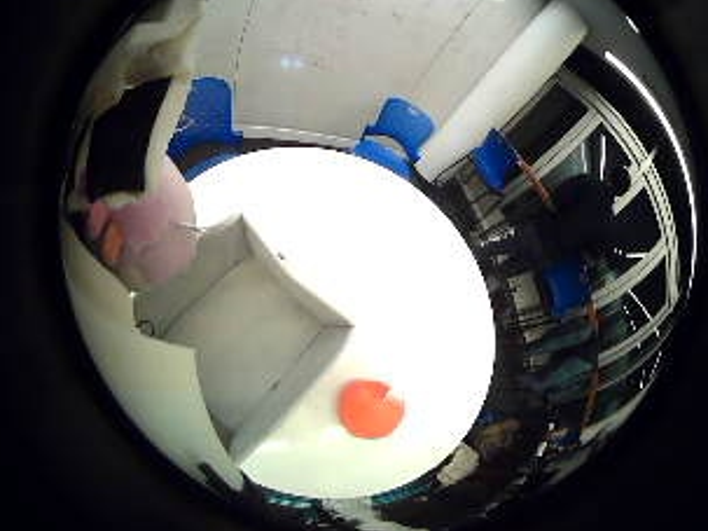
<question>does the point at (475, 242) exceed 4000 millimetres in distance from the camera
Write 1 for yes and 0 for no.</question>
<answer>0</answer>
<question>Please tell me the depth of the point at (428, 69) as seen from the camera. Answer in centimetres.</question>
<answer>78 centimetres</answer>
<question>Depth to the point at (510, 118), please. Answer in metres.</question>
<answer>1.25 metres</answer>
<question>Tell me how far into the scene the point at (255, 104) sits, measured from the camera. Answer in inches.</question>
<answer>38 inches</answer>
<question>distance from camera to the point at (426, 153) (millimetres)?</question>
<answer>1675 millimetres</answer>
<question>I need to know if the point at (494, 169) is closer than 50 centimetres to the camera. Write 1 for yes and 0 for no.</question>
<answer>0</answer>
